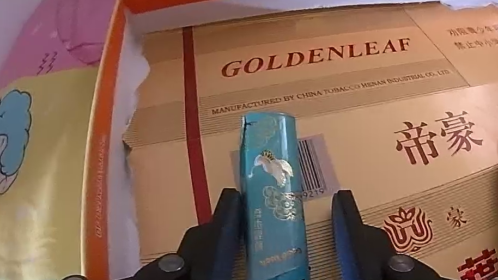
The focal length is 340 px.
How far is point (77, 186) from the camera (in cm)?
12.9
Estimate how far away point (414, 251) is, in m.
0.117
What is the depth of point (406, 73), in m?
0.174
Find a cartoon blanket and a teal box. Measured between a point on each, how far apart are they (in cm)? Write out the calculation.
Cartoon blanket: at (40, 44), depth ≈ 19.3 cm
Teal box: at (276, 219), depth ≈ 11.2 cm
Offset in the image plane ≈ 19.8 cm
Depth offset = 19.3 - 11.2 = 8.1 cm
Distance = √(offset in the image plane² + depth offset²) = √(19.8² + 8.1²) = 21.4 cm
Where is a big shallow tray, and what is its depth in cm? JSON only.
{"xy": [105, 77], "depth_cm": 13.3}
